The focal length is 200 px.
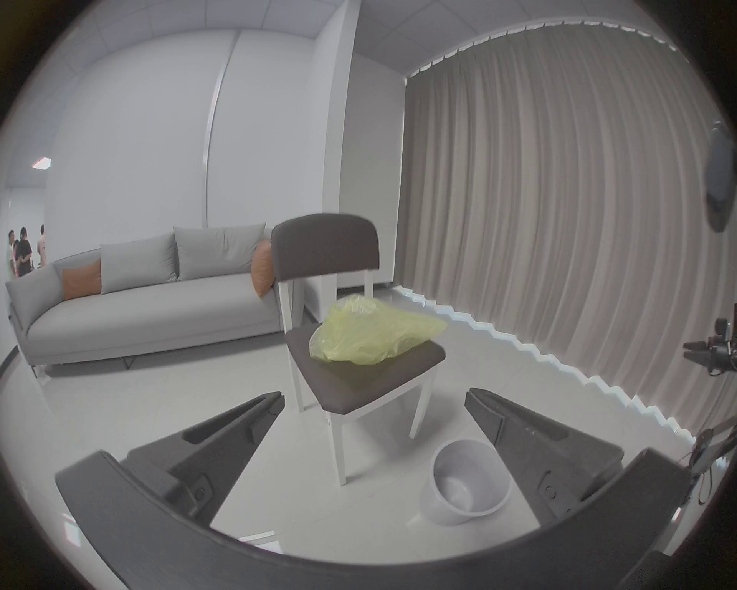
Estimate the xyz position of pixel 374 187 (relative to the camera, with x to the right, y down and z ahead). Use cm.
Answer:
(5.3, -122.9, 206.1)

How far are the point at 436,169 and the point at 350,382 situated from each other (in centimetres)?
217.8

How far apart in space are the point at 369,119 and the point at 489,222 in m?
1.694

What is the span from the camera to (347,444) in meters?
0.657

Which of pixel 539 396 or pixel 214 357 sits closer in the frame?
pixel 539 396

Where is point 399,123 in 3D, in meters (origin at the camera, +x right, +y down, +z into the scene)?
(0.372, -2.117, 1.939)

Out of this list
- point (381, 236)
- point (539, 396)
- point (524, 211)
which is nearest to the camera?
point (539, 396)

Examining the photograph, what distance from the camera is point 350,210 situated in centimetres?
198.2

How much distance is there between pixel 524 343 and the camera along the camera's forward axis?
51.37 inches

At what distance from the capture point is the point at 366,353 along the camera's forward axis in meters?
0.438

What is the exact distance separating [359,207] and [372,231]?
151.4 cm

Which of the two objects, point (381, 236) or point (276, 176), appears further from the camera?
point (381, 236)

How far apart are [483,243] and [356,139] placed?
1671 mm

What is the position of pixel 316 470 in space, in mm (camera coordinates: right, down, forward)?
(-186, 606, 542)

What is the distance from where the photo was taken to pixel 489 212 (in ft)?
4.795

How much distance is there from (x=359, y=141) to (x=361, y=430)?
96.70 inches

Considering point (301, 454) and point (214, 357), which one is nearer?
point (301, 454)

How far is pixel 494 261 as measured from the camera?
1.461 meters

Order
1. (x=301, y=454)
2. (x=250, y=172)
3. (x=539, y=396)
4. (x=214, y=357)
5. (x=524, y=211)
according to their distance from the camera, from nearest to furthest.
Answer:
(x=301, y=454) < (x=539, y=396) < (x=214, y=357) < (x=524, y=211) < (x=250, y=172)

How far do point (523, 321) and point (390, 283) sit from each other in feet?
5.385

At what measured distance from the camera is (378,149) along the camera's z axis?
6.345 ft

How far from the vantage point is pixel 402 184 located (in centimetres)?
220.4

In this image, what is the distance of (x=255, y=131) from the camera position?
1.252m
